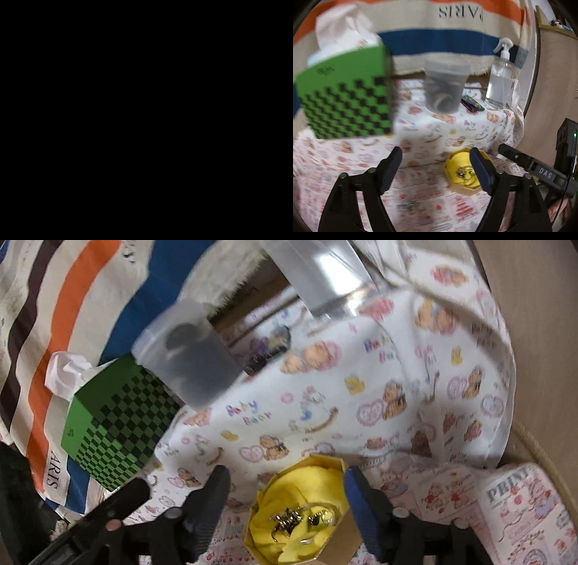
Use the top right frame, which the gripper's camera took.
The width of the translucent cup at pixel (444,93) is 8.3 cm.
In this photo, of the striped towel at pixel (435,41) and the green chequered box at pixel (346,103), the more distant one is the striped towel.
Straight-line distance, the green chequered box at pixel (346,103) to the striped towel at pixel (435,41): 22.7 cm.
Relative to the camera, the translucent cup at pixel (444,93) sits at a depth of 20.3 cm.
